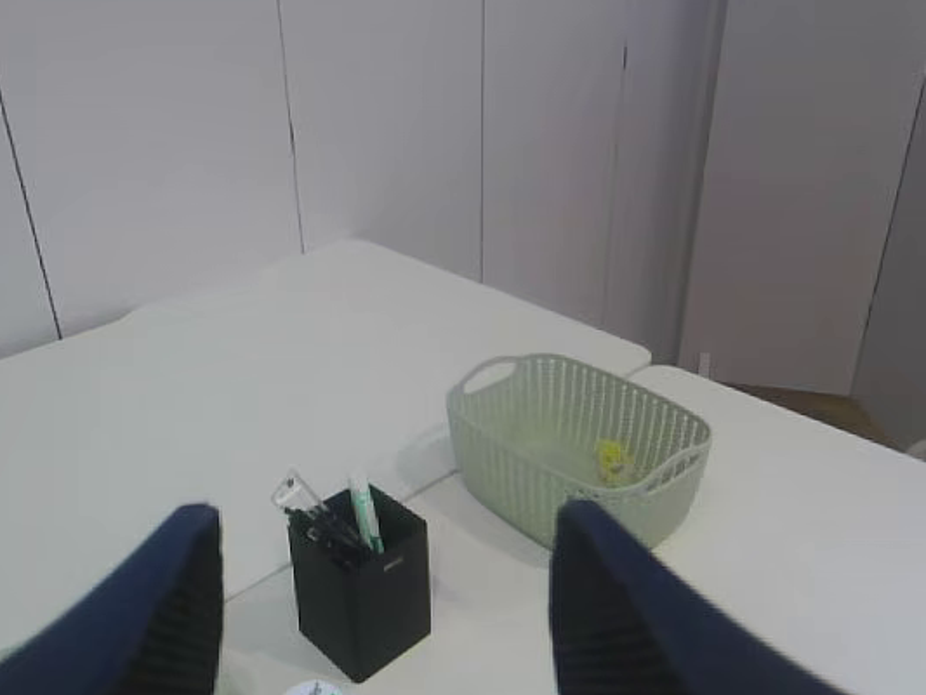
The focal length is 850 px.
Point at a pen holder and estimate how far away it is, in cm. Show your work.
Pixel: (363, 614)
Opposite edges: (295, 593), (428, 577)
Size in the image = sqrt((428 - 295)^2 + (593 - 577)^2) = 134 px
True size: about 9.8 cm
Distance from the camera = focal length * true size / size in the image = 850 * 9.8 / 134 = 62.2 cm
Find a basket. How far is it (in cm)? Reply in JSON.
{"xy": [534, 423], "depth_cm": 85.1}
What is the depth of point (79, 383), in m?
1.026
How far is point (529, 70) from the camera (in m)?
1.517
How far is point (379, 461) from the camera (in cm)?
85.1
